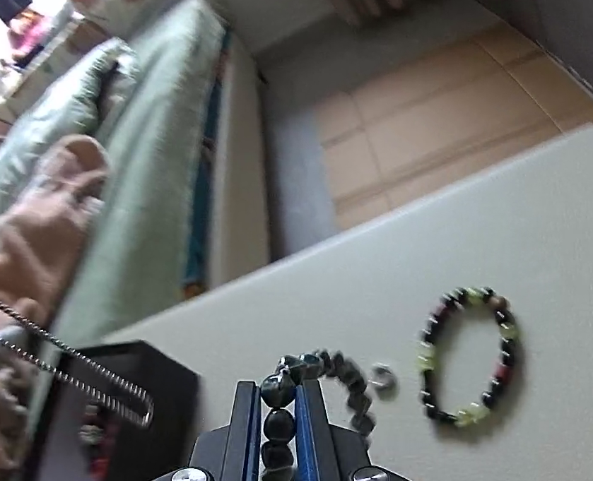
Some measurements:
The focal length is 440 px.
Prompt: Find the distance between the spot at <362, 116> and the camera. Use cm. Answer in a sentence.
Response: The estimated depth of the spot at <362, 116> from the camera is 116.9 centimetres.

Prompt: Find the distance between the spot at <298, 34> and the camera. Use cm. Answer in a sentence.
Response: The estimated depth of the spot at <298, 34> from the camera is 158.8 centimetres.

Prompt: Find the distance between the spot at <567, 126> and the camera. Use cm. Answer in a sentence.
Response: The estimated depth of the spot at <567, 126> from the camera is 78.1 centimetres.

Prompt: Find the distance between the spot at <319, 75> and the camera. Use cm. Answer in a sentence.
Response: The estimated depth of the spot at <319, 75> from the camera is 143.8 centimetres.

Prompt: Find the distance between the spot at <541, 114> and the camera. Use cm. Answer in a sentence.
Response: The estimated depth of the spot at <541, 114> from the camera is 84.1 centimetres.

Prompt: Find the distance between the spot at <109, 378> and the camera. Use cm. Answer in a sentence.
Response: The estimated depth of the spot at <109, 378> from the camera is 30.6 centimetres.

